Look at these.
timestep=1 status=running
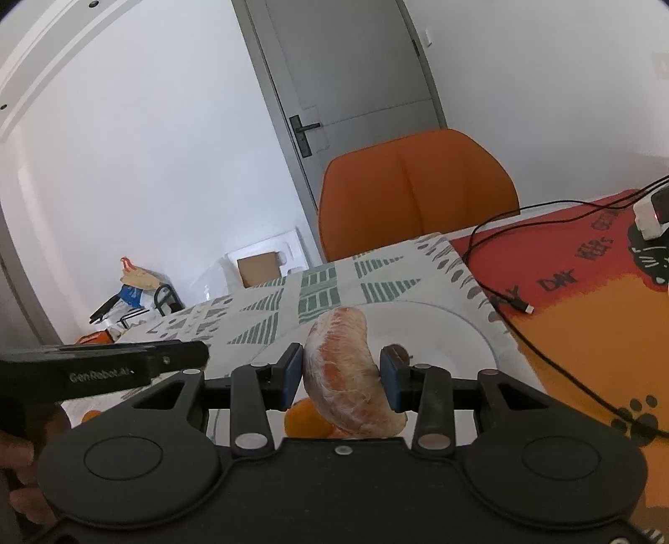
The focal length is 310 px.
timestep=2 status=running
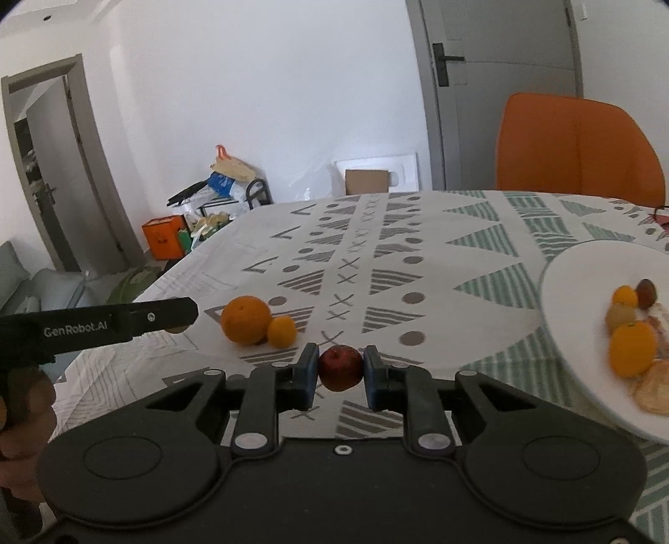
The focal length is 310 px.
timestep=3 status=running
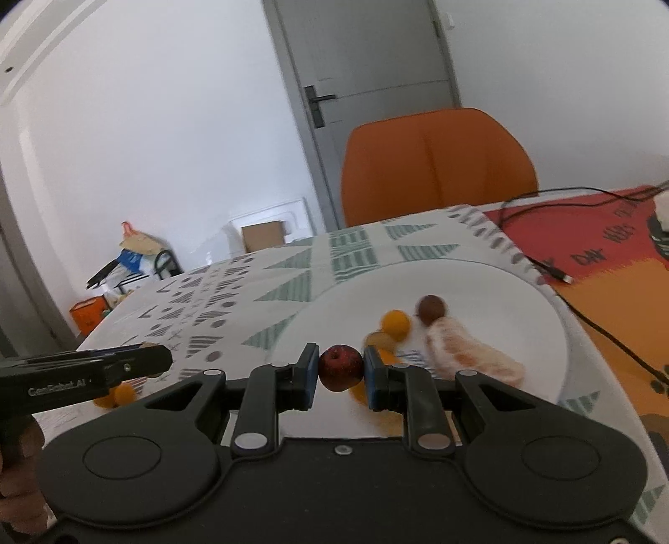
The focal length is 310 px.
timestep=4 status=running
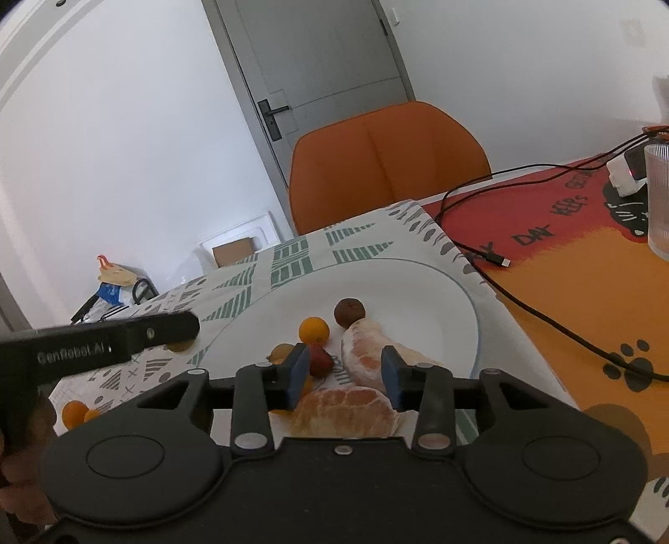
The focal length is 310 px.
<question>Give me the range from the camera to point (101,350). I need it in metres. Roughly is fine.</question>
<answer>About 0.1 m.</answer>
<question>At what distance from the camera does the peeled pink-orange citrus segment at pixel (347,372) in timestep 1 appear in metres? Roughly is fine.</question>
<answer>About 0.1 m.</answer>
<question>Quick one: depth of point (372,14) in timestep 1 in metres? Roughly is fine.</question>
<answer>About 1.2 m.</answer>
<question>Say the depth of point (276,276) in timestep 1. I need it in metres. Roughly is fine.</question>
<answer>About 1.8 m.</answer>
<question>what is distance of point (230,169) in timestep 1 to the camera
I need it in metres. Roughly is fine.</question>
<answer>About 1.6 m.</answer>
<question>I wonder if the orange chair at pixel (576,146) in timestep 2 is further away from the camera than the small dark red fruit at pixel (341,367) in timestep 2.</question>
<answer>Yes.</answer>
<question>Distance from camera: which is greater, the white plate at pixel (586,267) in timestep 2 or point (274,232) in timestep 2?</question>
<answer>Point (274,232) in timestep 2.</answer>
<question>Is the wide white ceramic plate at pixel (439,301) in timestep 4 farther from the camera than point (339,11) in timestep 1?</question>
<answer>No.</answer>
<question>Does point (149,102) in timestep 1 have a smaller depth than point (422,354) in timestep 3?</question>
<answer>No.</answer>
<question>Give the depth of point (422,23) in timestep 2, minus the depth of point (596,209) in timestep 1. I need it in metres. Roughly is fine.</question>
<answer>0.7 m.</answer>
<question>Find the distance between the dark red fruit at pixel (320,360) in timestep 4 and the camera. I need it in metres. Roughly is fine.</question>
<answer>About 0.2 m.</answer>
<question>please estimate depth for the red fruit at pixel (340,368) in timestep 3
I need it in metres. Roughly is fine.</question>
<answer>About 0.1 m.</answer>
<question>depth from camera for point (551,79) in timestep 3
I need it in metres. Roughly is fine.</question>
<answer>About 0.7 m.</answer>
